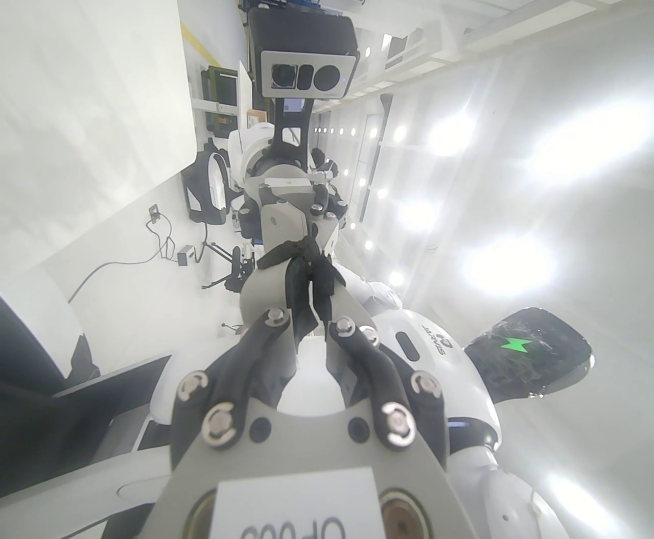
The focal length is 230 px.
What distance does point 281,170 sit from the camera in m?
0.213

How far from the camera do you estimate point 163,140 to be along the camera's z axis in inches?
16.78

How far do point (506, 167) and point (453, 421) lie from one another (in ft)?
16.124

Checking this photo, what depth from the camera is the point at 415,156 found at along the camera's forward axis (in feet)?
17.276

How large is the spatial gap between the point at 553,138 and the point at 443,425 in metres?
5.052

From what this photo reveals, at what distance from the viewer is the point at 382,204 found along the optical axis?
244.49 inches

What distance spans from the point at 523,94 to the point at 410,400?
215.81 inches

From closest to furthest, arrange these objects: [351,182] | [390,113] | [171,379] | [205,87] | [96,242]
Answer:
[171,379], [96,242], [205,87], [390,113], [351,182]

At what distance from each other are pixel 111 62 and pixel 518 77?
216.87 inches

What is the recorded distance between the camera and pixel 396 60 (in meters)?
5.219

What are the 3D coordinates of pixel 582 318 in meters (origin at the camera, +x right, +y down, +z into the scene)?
(3.666, 0.695, 3.107)

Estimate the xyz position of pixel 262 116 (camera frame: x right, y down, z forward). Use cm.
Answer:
(-49.4, -143.3, 215.3)

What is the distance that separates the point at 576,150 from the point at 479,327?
299.2 cm

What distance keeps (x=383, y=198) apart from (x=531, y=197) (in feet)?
10.291

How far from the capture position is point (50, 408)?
19.45 inches

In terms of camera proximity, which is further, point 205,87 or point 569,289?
point 569,289

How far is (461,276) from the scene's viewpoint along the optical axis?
4.513 metres

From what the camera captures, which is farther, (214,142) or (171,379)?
(214,142)

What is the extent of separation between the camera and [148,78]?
0.369 metres

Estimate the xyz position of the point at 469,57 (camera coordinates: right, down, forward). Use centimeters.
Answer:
(286.1, -388.0, 418.8)

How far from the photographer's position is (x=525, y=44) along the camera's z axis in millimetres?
3483

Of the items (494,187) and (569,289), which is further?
(494,187)

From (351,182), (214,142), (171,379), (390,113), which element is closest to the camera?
(171,379)
